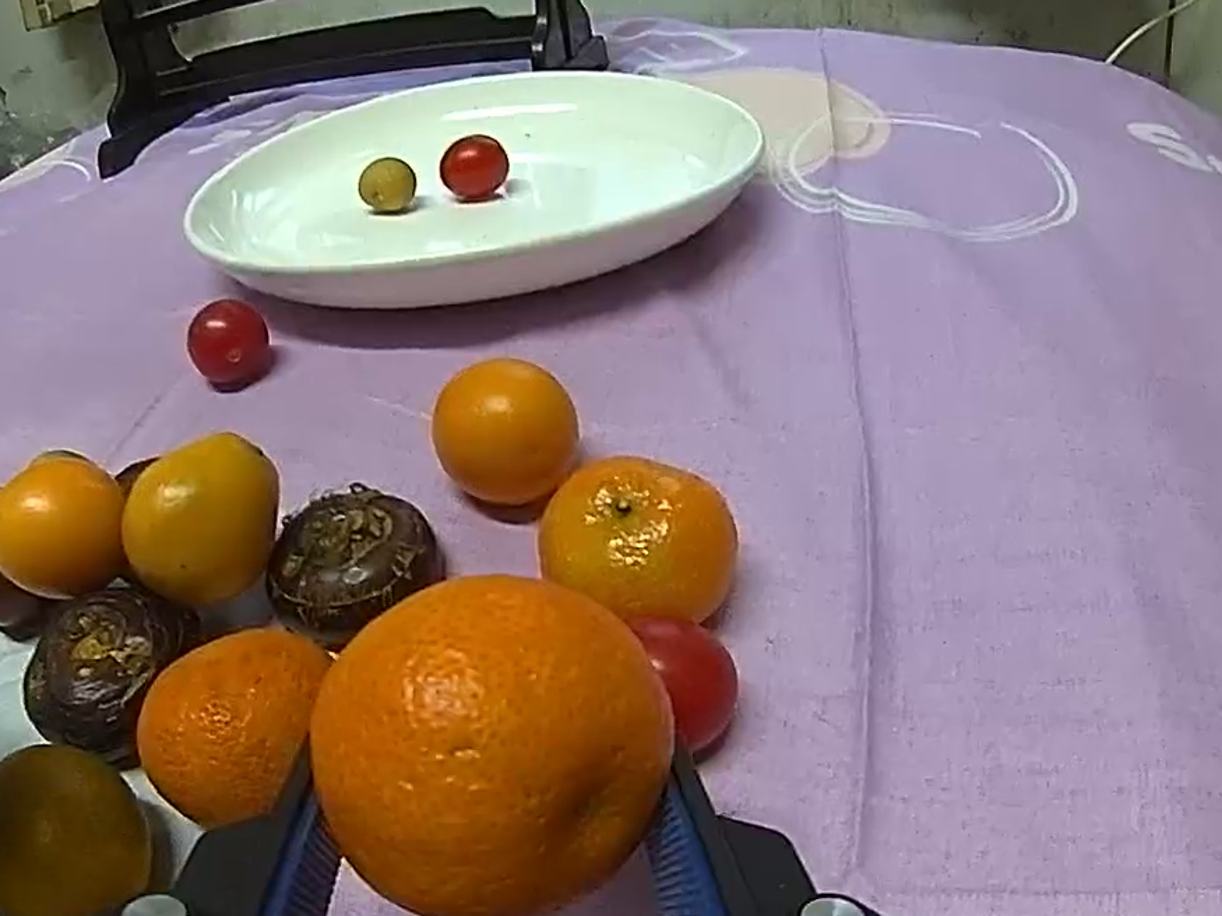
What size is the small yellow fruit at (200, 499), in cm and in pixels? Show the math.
True span ≈ 3.8 cm
Edge pixels: (200, 439), (200, 605)
Span in the image = 605 - 439 = 166 px
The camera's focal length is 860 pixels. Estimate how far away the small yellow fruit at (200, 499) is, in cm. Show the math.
Distance = focal length * true span / span in the image = 860 * 3.8 / 166 = 19.7 cm
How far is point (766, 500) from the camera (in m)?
0.212
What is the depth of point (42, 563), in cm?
18.5
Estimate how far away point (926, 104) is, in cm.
39.1
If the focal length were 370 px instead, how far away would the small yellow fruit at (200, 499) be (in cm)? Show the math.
Distance = focal length * true span / span in the image = 370 * 3.8 / 166 = 8.5 cm
